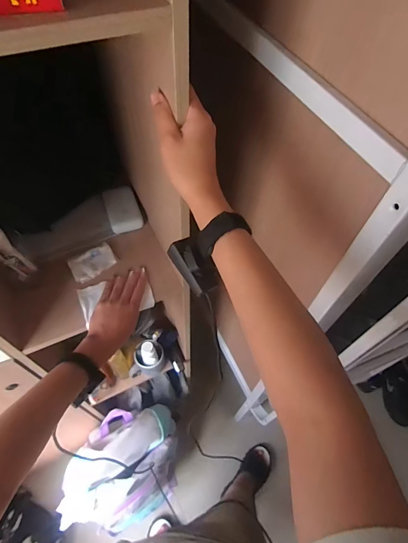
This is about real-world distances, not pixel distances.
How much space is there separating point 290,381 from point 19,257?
1.761 ft

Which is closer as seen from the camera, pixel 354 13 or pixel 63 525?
pixel 354 13

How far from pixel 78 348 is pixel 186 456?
43.42 inches

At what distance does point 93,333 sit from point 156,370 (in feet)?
1.700

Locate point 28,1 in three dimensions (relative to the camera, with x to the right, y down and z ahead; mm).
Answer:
(-135, -207, 253)

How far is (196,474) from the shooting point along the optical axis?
140.1 cm

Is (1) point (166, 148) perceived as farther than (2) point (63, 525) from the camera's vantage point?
No

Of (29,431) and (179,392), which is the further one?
(179,392)

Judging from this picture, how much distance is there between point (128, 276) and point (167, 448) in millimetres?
714

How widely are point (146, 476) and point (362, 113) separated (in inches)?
44.00

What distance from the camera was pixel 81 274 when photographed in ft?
2.237

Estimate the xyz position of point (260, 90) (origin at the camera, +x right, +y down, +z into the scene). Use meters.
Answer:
(0.087, -0.278, 0.507)

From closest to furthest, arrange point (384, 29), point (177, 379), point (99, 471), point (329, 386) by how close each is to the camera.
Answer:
point (329, 386)
point (384, 29)
point (99, 471)
point (177, 379)

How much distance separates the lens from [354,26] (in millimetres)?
328

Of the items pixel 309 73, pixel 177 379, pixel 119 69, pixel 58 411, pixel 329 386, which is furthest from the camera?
pixel 177 379

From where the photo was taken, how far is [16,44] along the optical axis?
0.833 ft

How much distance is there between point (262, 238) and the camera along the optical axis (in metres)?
0.662

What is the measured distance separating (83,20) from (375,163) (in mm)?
299

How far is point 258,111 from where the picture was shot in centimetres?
53.3

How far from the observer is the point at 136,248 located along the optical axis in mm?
726

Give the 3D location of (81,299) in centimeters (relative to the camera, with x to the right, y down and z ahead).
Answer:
(-24.4, 5.6, 65.9)

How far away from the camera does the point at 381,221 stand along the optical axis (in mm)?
357

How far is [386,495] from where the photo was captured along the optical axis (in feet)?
0.732
